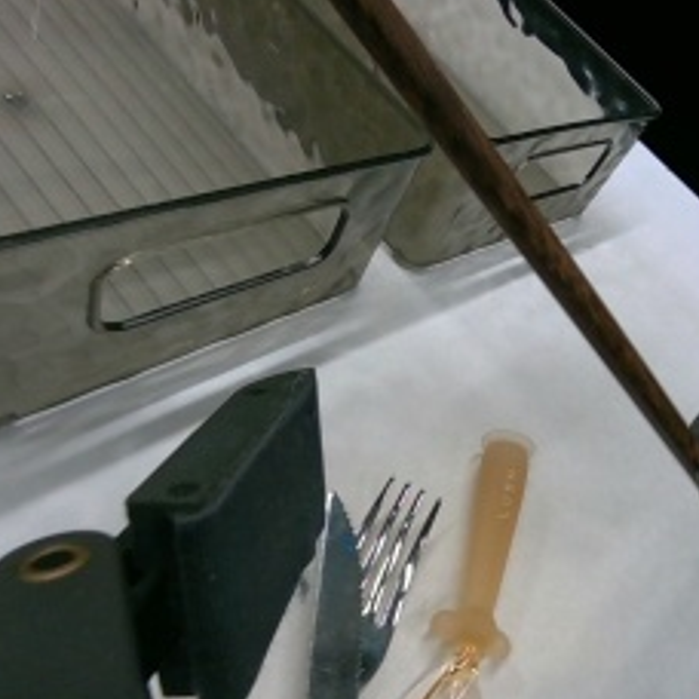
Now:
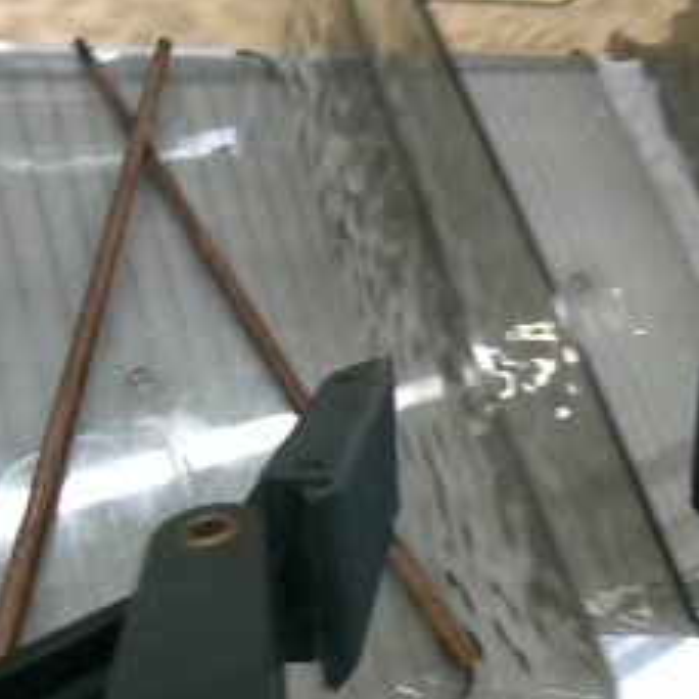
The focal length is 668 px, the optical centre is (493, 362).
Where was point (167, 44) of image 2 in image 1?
out of view
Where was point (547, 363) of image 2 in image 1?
out of view
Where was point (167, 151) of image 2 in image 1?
out of view
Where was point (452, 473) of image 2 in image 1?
out of view
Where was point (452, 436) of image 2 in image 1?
out of view
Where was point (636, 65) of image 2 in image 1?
out of view
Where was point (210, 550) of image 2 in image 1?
on the gripper
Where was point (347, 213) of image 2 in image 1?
out of view
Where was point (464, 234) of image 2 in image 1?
out of view
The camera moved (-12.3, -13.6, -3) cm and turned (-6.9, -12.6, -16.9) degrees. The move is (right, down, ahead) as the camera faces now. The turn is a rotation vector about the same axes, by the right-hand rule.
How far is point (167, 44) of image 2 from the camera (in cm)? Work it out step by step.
Match in image 1: out of view, so can't triangulate
Depth ≈ 23.8 cm
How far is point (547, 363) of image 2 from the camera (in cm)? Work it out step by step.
Match in image 1: out of view, so can't triangulate
Depth ≈ 20.2 cm
